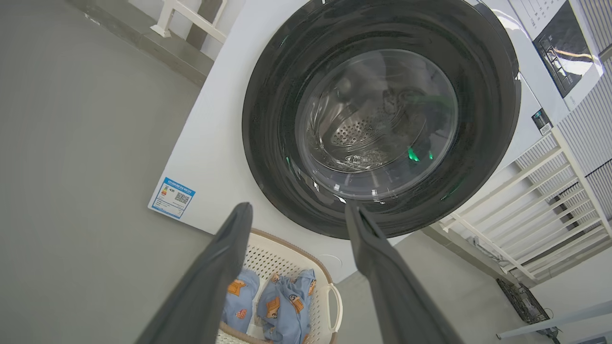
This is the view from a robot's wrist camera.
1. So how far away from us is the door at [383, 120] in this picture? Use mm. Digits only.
466
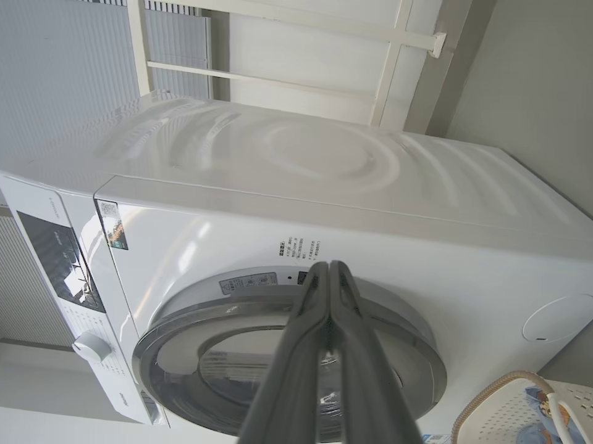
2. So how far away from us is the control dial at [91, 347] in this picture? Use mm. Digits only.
483
